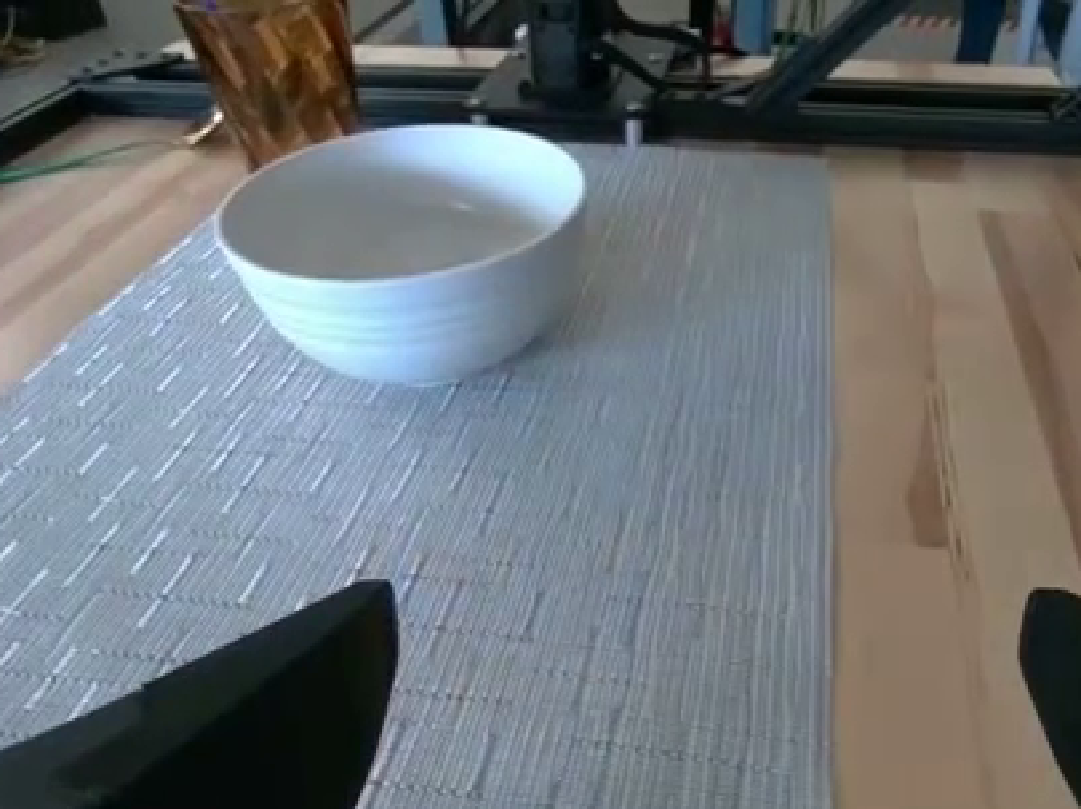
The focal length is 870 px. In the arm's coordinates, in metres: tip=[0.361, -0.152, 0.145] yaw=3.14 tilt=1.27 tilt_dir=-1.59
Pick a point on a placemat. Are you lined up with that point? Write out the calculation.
Placemat: at (457, 610)
Spot straight below the gripper: below the image
Offset right in the image ≈ -0.070 m
Offset up in the image ≈ 0.135 m
Image right, in the arm's axes = (cos(yaw), sin(yaw)) = (cos(3.14), sin(3.14)) = (-1.000, 0.002)
Image up, in the arm's axes = (-sin(yaw), cos(yaw)) = (-0.002, -1.000)
Move = offset right × image right + offset up × image up = -0.070 × (-1.000, 0.002) + 0.135 × (-0.002, -1.000) = (0.070, -0.135) m
Goal = tip + move = (0.361, -0.152) + (0.070, -0.135) = (0.431, -0.287) m
Distance to move = √(0.070² + (-0.135)²) = 0.152 m
Lined up (within 0.02 m)? 0.152 ≥ 0.02, so no
